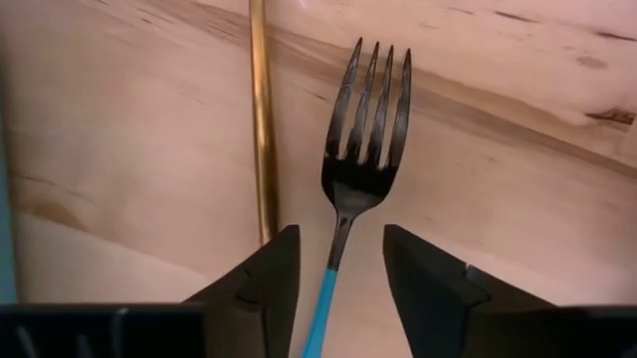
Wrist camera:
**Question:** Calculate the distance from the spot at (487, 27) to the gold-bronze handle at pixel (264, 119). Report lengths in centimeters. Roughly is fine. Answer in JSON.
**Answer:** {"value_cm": 8}

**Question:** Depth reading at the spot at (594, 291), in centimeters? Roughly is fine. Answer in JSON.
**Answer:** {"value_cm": 12}

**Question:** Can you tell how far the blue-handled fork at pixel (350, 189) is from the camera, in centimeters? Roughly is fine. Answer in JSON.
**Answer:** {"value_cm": 11}

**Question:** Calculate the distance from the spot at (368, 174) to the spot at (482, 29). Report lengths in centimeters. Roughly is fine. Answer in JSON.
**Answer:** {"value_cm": 6}

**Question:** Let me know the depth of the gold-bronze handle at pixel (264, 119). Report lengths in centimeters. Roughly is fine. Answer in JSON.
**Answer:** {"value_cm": 11}

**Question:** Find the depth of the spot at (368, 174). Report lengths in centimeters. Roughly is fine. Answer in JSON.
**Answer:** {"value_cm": 11}

